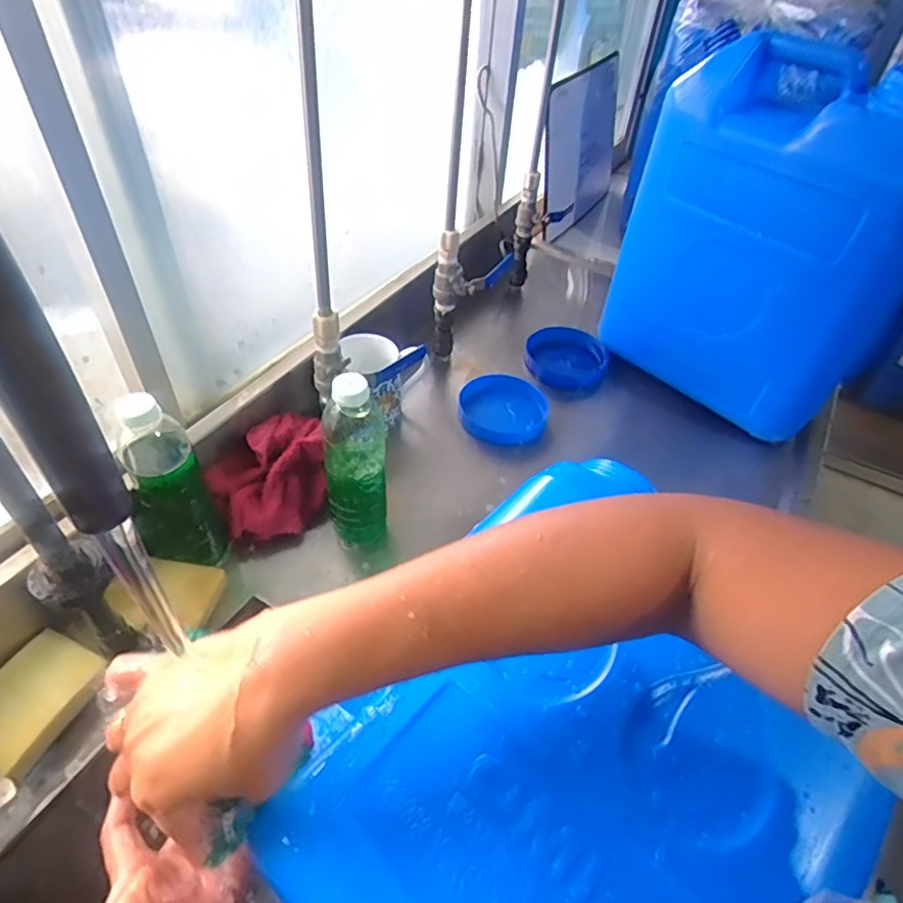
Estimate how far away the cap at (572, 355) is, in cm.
88.2
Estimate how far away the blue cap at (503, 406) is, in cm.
78.5
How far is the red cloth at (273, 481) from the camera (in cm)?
66.0
